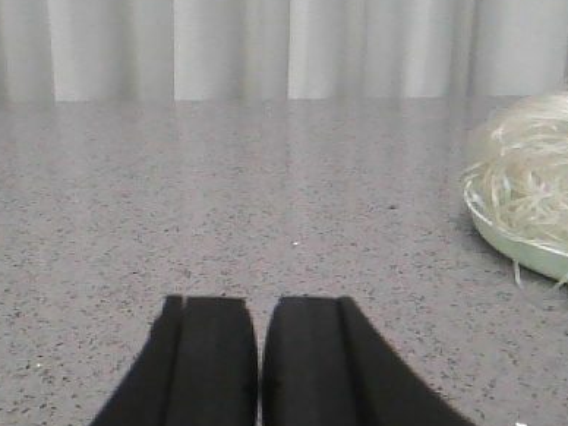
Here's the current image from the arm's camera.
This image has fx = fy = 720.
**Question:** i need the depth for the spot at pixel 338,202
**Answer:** 485 millimetres or so.

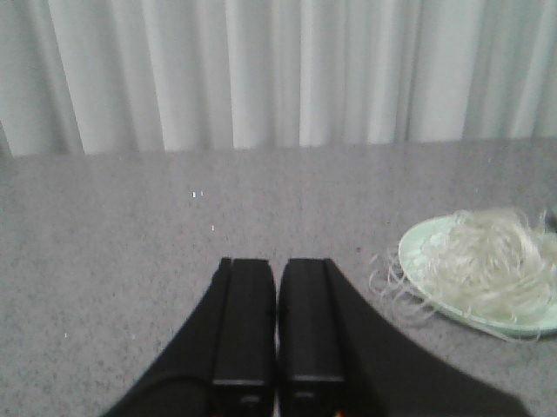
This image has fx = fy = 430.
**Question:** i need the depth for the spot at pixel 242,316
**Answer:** 88 millimetres or so.

